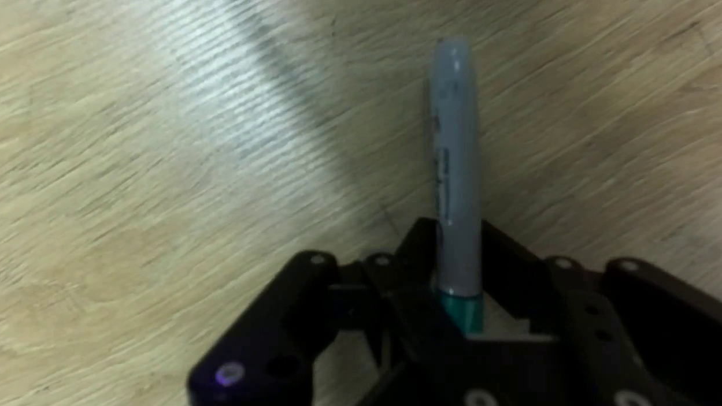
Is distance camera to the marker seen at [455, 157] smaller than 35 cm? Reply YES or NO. YES
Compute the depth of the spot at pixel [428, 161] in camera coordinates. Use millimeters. That's 171 mm.
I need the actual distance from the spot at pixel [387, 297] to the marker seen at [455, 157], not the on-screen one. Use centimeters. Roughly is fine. Roughly 6 cm in a straight line.
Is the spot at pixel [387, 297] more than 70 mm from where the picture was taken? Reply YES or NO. YES
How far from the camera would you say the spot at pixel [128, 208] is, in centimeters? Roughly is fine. Roughly 16 cm from the viewpoint.
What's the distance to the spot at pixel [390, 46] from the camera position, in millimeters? Somewhere near 171 mm.
